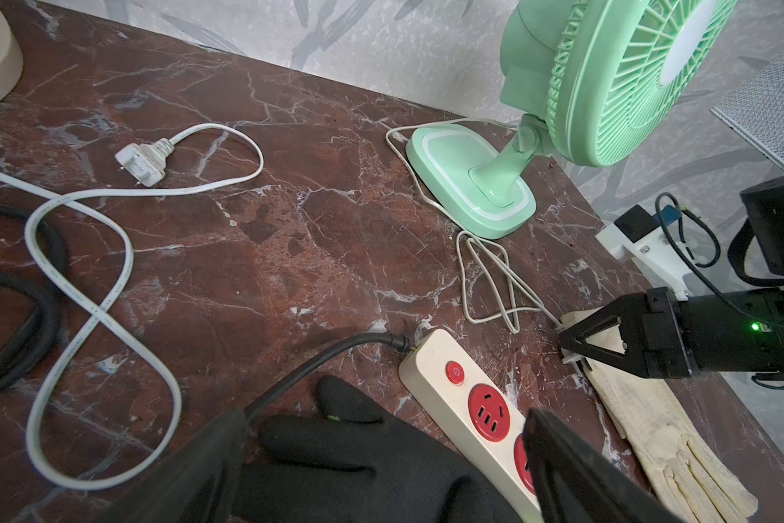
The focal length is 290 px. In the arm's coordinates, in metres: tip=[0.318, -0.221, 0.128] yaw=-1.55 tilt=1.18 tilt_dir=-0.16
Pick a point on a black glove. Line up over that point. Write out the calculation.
Black glove: pixel (353, 466)
Going straight down, the gripper lands at: (311, 464)
Gap right in the image ≈ 0.025 m
Gap up in the image ≈ 0.000 m
Image right, in the arm's axes = (cos(yaw), sin(yaw)) = (cos(-1.55), sin(-1.55)) = (0.021, -1.000)
Image up, in the arm's axes = (-sin(yaw), cos(yaw)) = (1.000, 0.021)
Move = gap right × image right + gap up × image up = 0.025 × (0.021, -1.000) + 0.000 × (1.000, 0.021) = (0.001, -0.025) m
Goal = tip + move = (0.318, -0.221) + (0.001, -0.025) = (0.319, -0.246) m
Distance to move = √(0.001² + (-0.025)²) = 0.025 m
Already lined up (within 0.02 m)? 0.025 ≥ 0.02, so no
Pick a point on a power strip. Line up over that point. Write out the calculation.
Power strip: pixel (456, 407)
Going straight down, the gripper lands at: (311, 464)
Gap right in the image ≈ 0.095 m
Gap up in the image ≈ 0.035 m
Image right, in the arm's axes = (cos(yaw), sin(yaw)) = (cos(-1.55), sin(-1.55)) = (0.021, -1.000)
Image up, in the arm's axes = (-sin(yaw), cos(yaw)) = (1.000, 0.021)
Move = gap right × image right + gap up × image up = 0.095 × (0.021, -1.000) + 0.035 × (1.000, 0.021) = (0.037, -0.094) m
Goal = tip + move = (0.318, -0.221) + (0.037, -0.094) = (0.355, -0.315) m
Distance to move = √(0.037² + (-0.094)²) = 0.101 m
Already lined up (within 0.02 m)? 0.101 ≥ 0.02, so no
